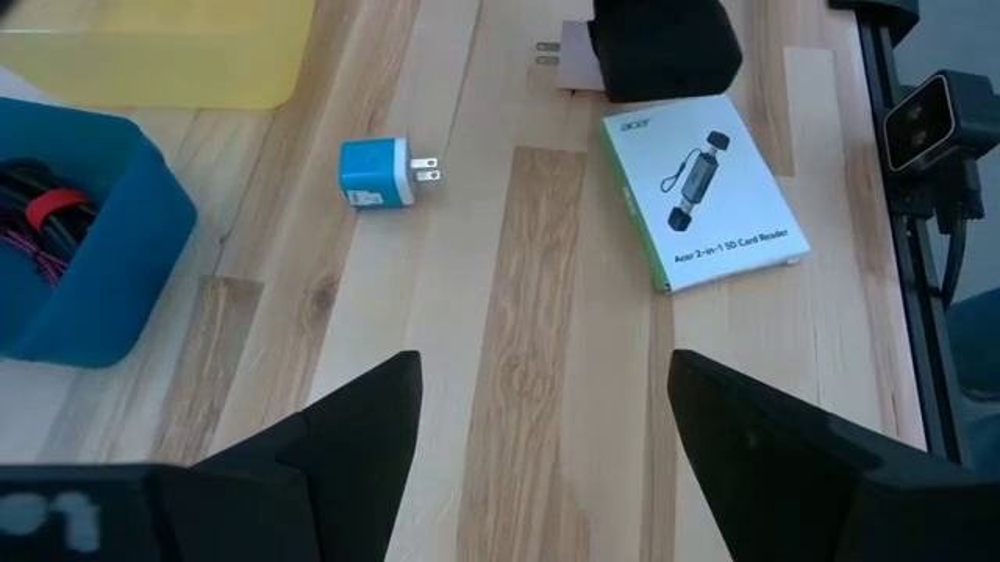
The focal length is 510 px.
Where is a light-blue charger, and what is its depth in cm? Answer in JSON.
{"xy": [377, 169], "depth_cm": 28.5}
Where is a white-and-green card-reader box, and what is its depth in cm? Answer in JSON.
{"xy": [703, 188], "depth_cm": 30.0}
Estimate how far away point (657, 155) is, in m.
0.31
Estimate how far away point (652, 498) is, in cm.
25.1
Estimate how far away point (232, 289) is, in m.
0.29
